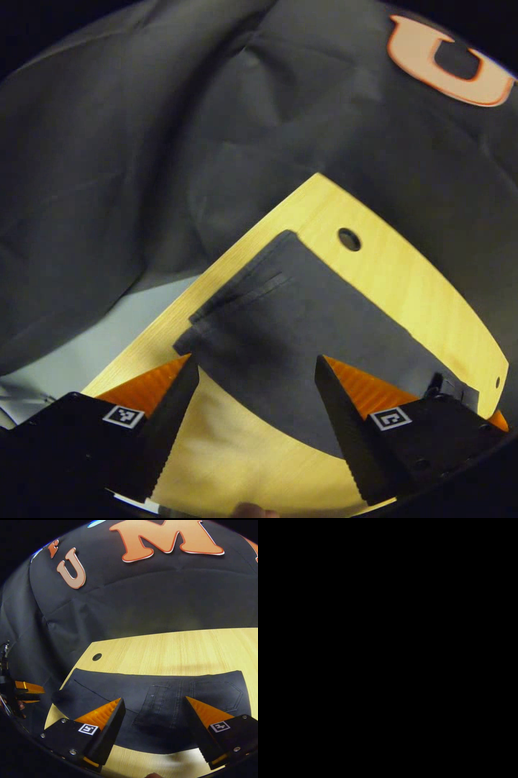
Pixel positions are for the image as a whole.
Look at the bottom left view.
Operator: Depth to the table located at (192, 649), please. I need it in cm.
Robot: 38.1 cm
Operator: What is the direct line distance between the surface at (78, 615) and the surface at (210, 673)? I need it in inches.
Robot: 29.1 in
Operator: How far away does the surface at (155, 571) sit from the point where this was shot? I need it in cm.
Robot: 30.8 cm
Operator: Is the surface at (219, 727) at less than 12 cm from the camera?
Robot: Yes
